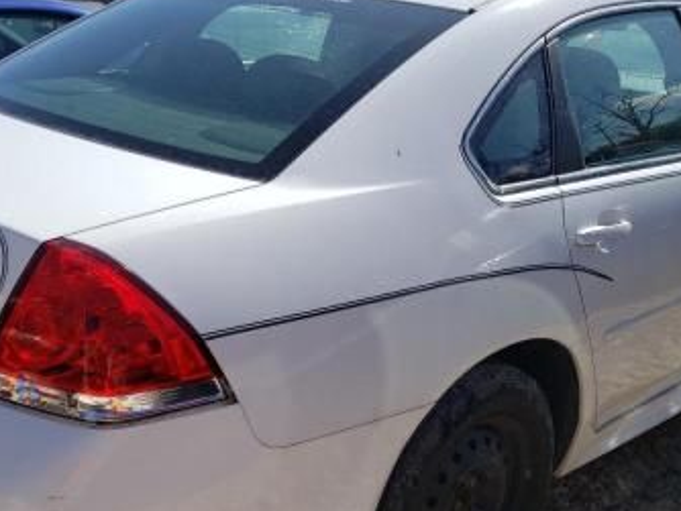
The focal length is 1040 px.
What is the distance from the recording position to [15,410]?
1793 mm

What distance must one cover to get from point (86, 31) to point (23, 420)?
1642 millimetres

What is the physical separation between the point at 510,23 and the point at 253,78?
2.12 feet

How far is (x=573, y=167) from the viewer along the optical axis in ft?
8.67

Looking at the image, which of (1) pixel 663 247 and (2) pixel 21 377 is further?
(1) pixel 663 247

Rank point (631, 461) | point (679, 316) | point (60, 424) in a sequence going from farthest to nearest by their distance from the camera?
point (631, 461) > point (679, 316) > point (60, 424)

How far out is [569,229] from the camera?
2.53 m

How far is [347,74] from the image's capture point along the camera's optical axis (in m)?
2.41

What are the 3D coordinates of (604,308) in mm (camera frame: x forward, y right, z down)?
(2659, 676, 136)

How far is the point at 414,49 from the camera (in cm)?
245

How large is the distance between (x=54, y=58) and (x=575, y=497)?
6.84ft

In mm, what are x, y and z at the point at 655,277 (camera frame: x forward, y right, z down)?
(2827, 856, 62)

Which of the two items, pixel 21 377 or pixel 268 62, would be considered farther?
pixel 268 62

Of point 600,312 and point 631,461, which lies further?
point 631,461

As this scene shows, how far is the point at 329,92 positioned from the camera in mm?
2371

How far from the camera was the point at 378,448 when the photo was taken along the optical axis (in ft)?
6.99

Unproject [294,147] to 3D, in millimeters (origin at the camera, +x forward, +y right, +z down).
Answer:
(2194, -96, -225)

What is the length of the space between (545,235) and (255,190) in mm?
771

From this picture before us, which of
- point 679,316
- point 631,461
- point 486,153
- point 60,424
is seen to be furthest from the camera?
point 631,461

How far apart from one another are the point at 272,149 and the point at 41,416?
2.46 feet

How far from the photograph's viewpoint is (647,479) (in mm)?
3441

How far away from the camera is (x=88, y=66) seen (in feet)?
9.34

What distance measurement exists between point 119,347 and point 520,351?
1.12 metres
